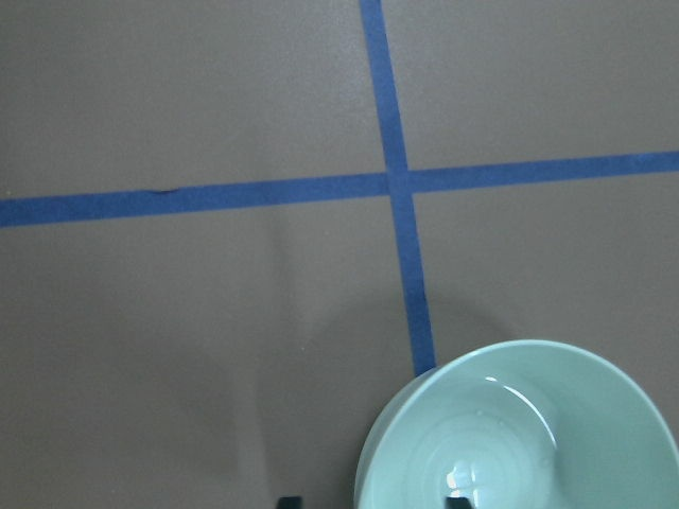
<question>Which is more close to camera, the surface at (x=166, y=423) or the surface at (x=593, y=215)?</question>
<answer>The surface at (x=166, y=423)</answer>
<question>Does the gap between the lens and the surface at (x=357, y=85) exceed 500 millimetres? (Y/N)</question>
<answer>N</answer>
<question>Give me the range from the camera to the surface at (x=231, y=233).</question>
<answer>Approximately 191 millimetres</answer>
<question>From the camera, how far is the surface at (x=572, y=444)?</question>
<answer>Approximately 200 millimetres</answer>
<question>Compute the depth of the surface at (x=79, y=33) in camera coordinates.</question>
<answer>Approximately 187 millimetres</answer>
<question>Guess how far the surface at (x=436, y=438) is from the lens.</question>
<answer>Approximately 198 millimetres</answer>
